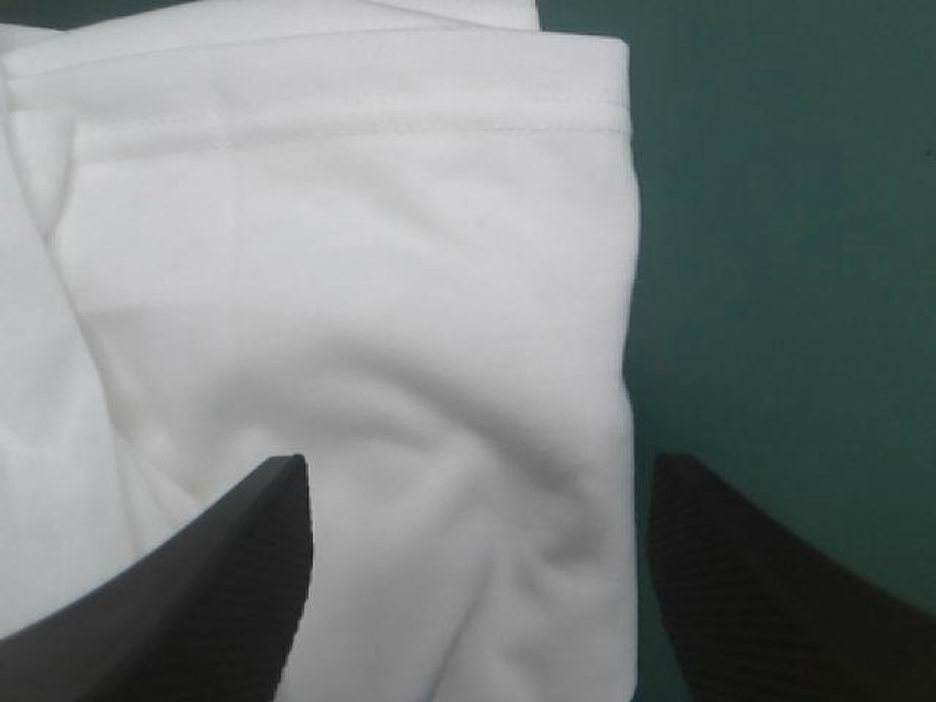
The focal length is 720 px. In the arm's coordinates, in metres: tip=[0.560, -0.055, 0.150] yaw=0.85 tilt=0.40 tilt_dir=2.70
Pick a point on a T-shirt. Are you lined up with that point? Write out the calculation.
T-shirt: pixel (367, 323)
Spot straight below the gripper: (499, 447)
Error right in the picture ≈ -0.034 m
Error up in the picture ≈ 0.031 m
Picture right, in the arm's axes = (cos(yaw), sin(yaw)) = (cos(0.85), sin(0.85)) = (0.660, 0.751)
Picture up, in the arm's axes = (-sin(yaw), cos(yaw)) = (-0.751, 0.660)
Move = error right · picture right + error up · picture up = -0.034 · (0.660, 0.751) + 0.031 · (-0.751, 0.660) = (-0.046, -0.005) m
New position = tip + move = (0.560, -0.055) + (-0.046, -0.005) = (0.514, -0.060) m
Distance to move = √((-0.046)² + (-0.005)²) = 0.046 m
Lined up (within 0.02 m)? 0.046 ≥ 0.02, so no
